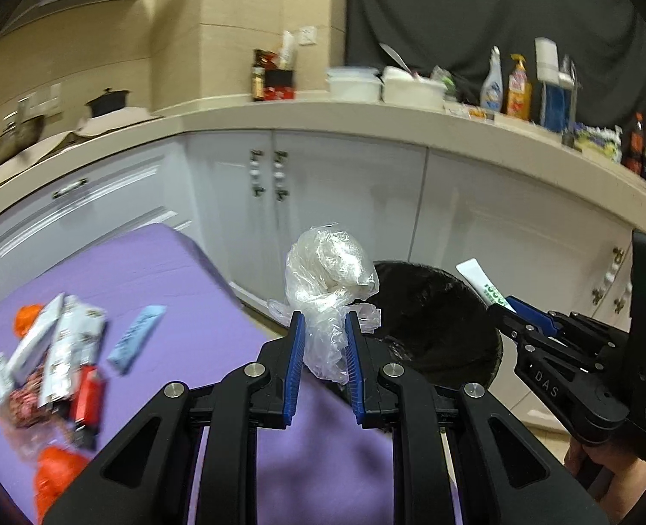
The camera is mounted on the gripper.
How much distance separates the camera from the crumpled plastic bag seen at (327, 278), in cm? Roughly 13.6 cm.
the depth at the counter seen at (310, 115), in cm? Depth: 44.0 cm.
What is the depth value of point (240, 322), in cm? 22.3 cm, roughly.
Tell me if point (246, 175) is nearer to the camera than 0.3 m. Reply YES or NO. NO
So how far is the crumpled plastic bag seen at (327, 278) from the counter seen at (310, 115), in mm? About 416 mm apart.
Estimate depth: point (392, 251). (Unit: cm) I'd estimate 52.5 cm.
